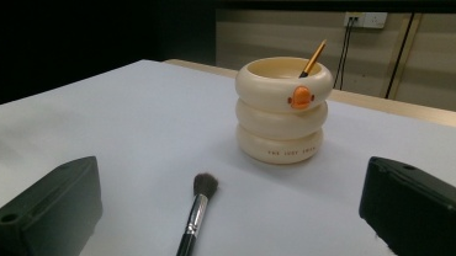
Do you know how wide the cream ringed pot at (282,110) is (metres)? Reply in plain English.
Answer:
The physical width of the cream ringed pot at (282,110) comes out to 0.097 metres.
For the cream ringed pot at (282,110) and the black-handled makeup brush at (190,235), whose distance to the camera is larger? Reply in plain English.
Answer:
For the cream ringed pot at (282,110) versus the black-handled makeup brush at (190,235), the deeper object is the cream ringed pot.
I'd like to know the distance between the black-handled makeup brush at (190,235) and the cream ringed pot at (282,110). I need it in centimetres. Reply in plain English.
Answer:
Taking depth into account, the black-handled makeup brush at (190,235) and the cream ringed pot at (282,110) are 14.9 centimetres apart.
